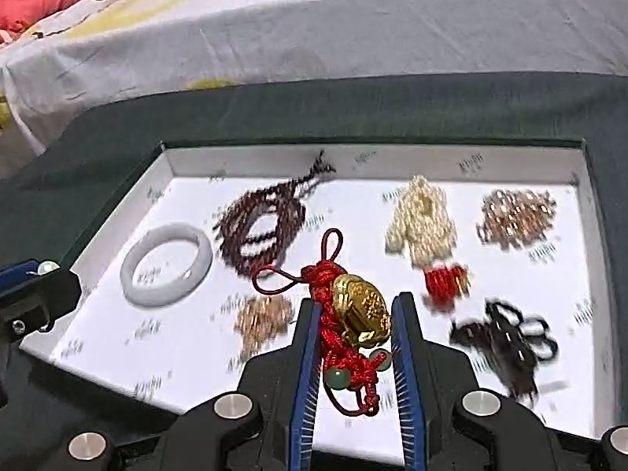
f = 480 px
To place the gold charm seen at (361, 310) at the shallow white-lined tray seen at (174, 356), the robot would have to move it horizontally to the left in the image.
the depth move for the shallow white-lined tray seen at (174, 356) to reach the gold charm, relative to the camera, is closer
